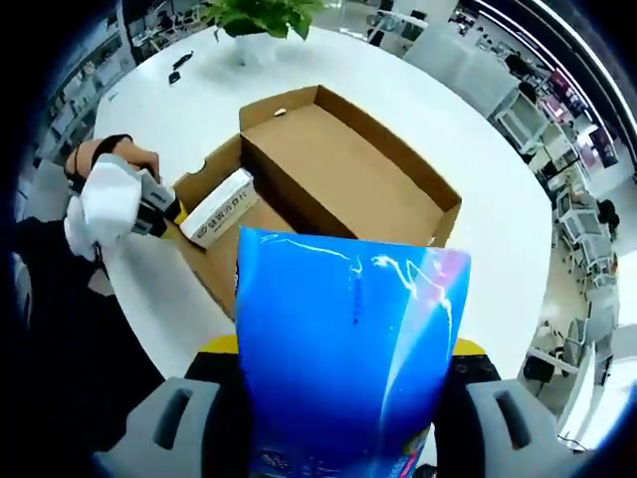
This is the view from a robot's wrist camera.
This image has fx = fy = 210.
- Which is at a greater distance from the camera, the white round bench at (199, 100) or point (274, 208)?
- The white round bench at (199, 100)
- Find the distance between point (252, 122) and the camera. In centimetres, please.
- Approx. 24.9 centimetres
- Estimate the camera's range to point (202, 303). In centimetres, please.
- Approx. 26.2 centimetres
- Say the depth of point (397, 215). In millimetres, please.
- Approx. 265 millimetres
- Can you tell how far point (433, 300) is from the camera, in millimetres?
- Approx. 66 millimetres
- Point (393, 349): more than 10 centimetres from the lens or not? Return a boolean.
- False
